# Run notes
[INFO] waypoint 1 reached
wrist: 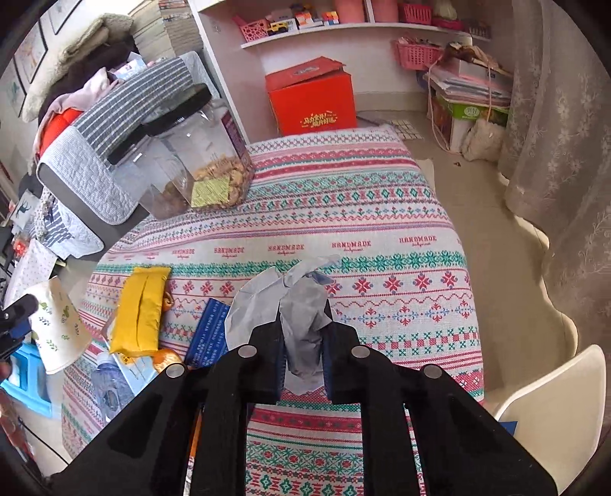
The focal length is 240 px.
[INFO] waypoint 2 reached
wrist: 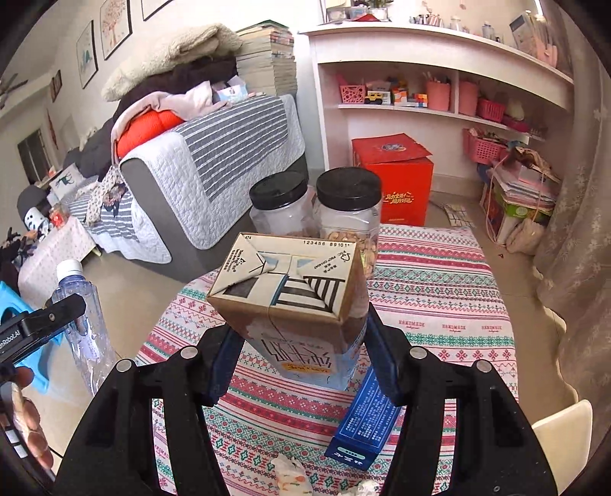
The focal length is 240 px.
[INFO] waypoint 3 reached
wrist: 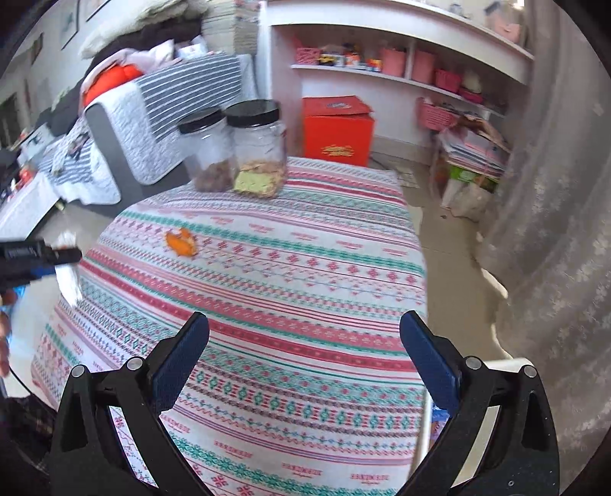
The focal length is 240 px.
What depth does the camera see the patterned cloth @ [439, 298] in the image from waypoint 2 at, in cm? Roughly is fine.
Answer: 33 centimetres
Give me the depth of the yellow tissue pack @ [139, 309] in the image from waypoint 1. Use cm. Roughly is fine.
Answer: 21 centimetres
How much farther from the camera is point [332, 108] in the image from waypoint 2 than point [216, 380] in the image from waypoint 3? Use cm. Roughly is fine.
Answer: 52 centimetres
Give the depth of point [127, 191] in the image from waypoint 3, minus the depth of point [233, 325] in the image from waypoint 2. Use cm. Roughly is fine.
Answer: 47 centimetres
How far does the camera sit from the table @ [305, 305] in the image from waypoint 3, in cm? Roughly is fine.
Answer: 29 centimetres
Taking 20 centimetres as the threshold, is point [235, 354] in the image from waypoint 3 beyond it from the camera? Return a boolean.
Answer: true
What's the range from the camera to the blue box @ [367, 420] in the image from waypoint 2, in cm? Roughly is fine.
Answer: 19 centimetres
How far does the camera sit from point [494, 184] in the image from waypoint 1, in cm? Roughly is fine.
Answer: 55 centimetres
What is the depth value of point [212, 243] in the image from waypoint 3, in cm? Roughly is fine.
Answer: 35 centimetres
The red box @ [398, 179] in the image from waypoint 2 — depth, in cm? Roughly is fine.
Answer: 74 centimetres
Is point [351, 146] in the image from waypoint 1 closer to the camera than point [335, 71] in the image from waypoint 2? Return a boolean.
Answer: true
